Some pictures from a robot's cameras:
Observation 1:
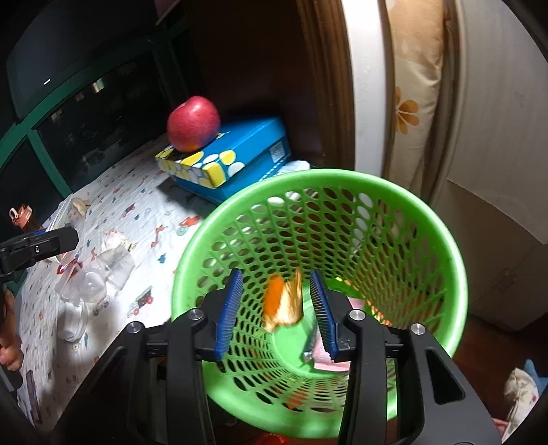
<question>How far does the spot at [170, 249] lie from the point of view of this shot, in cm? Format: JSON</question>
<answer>{"value_cm": 28.7}</answer>
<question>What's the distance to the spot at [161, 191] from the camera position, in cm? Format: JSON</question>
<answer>{"value_cm": 42.9}</answer>
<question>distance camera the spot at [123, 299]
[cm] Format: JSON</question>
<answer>{"value_cm": 24.0}</answer>
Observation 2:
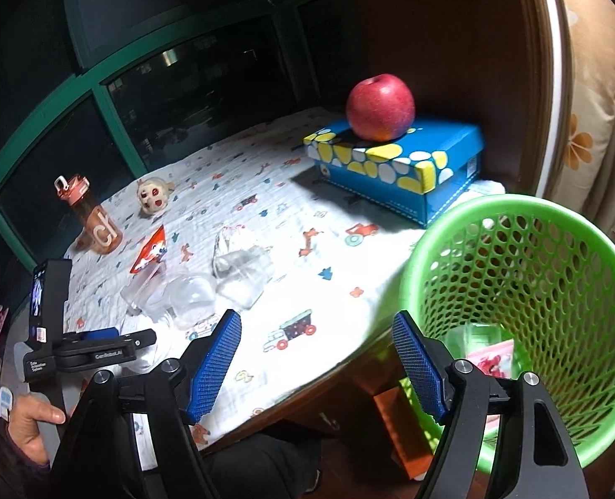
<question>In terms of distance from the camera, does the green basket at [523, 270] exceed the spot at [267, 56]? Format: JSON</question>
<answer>{"value": false}</answer>
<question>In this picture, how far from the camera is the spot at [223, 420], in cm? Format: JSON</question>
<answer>{"value_cm": 18.4}</answer>
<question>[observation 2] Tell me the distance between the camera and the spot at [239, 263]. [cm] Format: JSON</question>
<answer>{"value_cm": 31.7}</answer>
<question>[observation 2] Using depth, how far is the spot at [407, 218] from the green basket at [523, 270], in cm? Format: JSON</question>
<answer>{"value_cm": 17.4}</answer>
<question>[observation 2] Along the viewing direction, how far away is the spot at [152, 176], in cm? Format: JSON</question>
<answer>{"value_cm": 65.9}</answer>
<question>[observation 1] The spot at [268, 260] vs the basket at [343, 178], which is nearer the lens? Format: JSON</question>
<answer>{"value": "basket at [343, 178]"}</answer>
